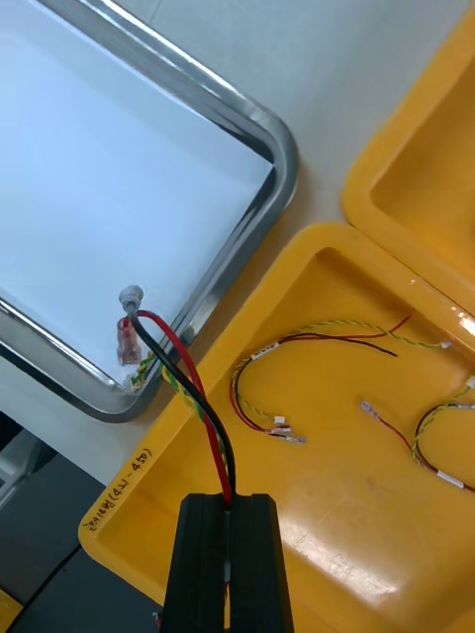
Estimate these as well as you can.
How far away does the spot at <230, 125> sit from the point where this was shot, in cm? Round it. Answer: Around 26 cm.
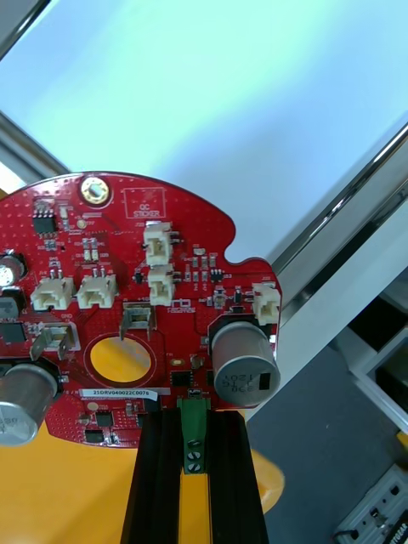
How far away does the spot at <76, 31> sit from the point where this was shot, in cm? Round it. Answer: Around 18 cm.
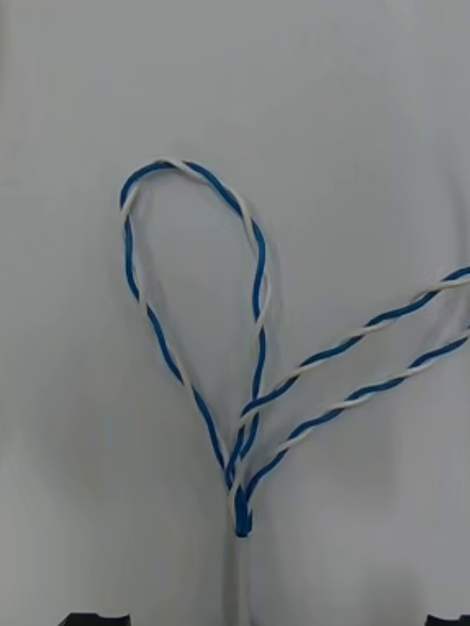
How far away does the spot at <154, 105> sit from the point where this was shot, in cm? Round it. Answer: Around 11 cm.
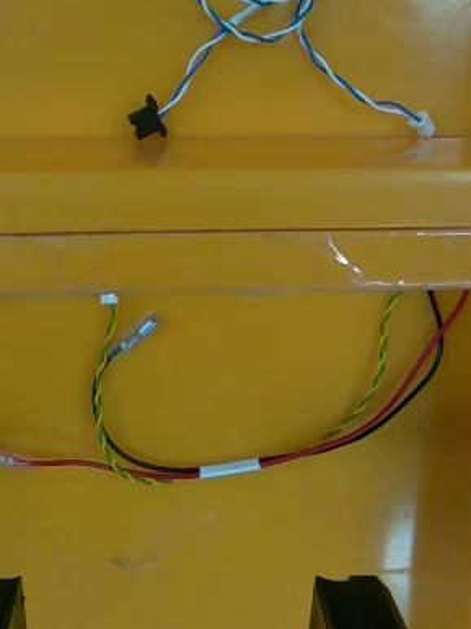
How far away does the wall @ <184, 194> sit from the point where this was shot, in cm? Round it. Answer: Around 16 cm.
